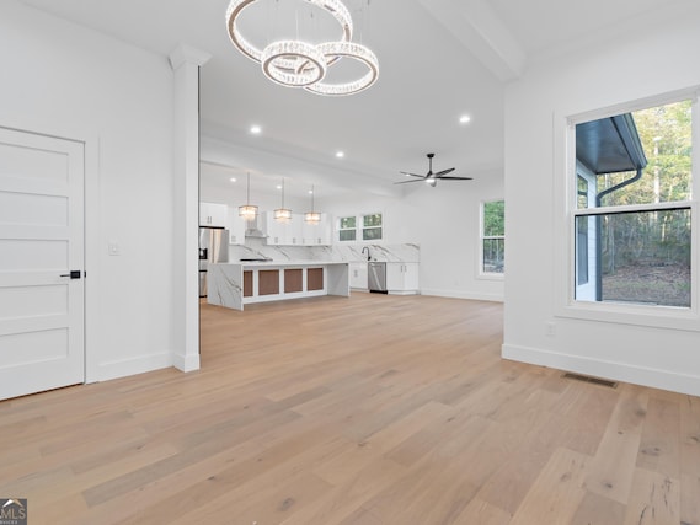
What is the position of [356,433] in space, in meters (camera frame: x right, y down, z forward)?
(0.03, 0.99, 2.02)

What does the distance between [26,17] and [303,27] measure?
6.72ft

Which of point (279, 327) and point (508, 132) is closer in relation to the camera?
point (508, 132)

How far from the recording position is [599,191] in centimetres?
319

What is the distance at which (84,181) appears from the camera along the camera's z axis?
2774 mm

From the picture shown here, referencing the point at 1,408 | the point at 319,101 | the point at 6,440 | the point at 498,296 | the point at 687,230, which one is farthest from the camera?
the point at 498,296

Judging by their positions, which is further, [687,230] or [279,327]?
[279,327]

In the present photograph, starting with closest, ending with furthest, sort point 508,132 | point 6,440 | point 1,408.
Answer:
point 6,440 → point 1,408 → point 508,132

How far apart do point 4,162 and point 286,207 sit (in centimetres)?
857

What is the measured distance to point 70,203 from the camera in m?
2.71

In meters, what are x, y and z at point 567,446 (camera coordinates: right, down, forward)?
(1.16, 0.99, 1.90)

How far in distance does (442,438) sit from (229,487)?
1.14 meters

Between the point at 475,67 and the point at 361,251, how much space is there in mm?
6858

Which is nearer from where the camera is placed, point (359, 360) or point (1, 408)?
point (1, 408)

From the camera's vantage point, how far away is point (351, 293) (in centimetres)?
939

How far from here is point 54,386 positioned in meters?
2.64

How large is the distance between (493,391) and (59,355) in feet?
11.0

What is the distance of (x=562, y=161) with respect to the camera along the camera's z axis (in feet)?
10.4

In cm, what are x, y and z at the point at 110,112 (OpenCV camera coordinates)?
(-202, -126, 289)

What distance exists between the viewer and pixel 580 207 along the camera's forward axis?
3.19 meters

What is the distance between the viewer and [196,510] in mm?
1376

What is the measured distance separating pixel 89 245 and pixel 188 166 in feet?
3.40

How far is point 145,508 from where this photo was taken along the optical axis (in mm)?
1387
